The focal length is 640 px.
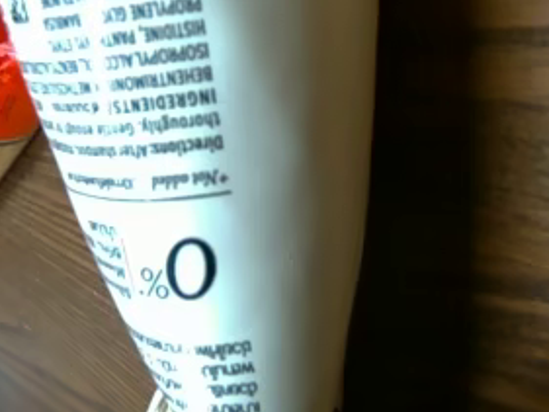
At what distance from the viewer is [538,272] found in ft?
0.250

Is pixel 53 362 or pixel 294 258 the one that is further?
pixel 53 362

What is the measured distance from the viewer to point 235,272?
0.064 metres

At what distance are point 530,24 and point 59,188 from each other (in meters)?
0.166

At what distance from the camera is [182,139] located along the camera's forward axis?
6.0 centimetres

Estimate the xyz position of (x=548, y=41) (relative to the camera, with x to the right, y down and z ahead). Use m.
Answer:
(0.030, -0.018, 0.068)

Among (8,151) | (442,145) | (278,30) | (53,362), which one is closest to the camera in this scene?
(278,30)

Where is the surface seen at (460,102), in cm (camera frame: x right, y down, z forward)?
(2.3, -1.3, 7.9)

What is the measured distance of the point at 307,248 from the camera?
0.066 m

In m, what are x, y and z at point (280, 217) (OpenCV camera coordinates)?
(0.001, 0.001, 0.064)

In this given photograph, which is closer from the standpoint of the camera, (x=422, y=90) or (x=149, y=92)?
(x=149, y=92)

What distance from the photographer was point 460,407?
0.302 ft

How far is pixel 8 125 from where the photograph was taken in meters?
0.174

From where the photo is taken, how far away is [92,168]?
0.214ft

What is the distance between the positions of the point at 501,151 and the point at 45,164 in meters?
0.166

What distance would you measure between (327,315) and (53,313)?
0.200 metres

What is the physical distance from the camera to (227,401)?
69 millimetres

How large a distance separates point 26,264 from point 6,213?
2.3cm

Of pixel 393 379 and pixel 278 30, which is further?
pixel 393 379

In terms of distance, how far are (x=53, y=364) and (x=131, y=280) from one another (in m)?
0.218

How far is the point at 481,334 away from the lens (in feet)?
0.281

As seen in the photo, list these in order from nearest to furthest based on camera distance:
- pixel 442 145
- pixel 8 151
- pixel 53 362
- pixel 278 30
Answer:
pixel 278 30
pixel 442 145
pixel 8 151
pixel 53 362

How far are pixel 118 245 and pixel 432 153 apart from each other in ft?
0.140
